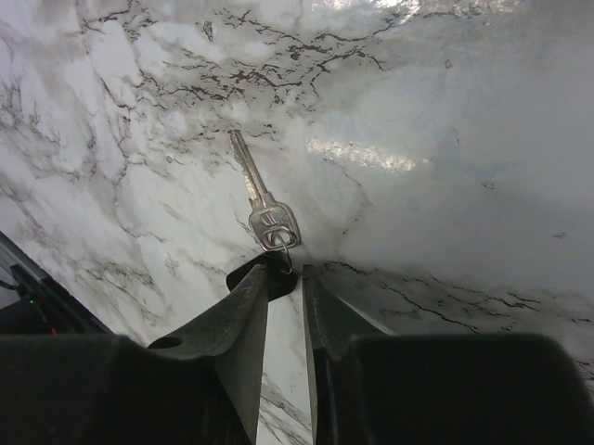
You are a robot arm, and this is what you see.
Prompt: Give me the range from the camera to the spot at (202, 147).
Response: 16.5 cm

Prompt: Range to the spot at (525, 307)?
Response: 10.4 cm

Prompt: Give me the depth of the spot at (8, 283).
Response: 53.6 cm

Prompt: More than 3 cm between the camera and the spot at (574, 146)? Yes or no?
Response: Yes

